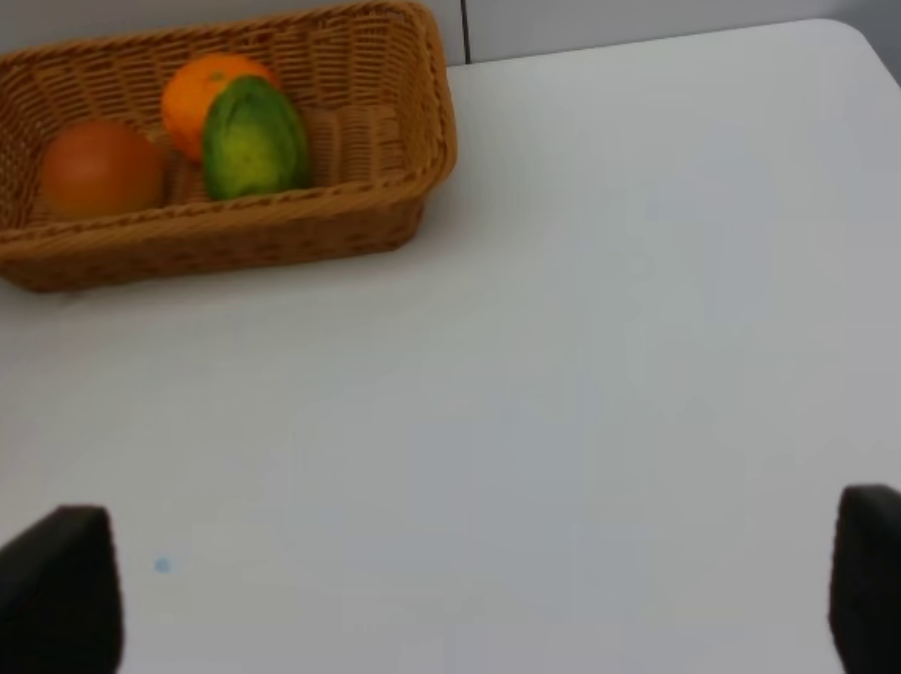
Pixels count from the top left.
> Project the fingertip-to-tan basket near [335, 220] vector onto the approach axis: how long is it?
39.6 centimetres more.
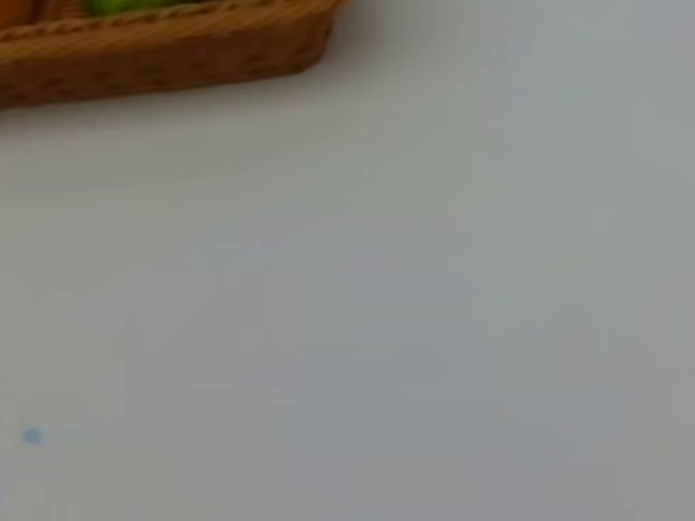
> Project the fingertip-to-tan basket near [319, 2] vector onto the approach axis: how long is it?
38.4 centimetres more.
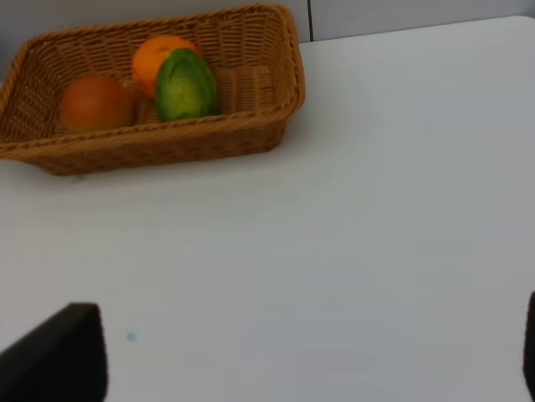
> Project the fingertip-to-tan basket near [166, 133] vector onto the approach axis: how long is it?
37.3 centimetres more.
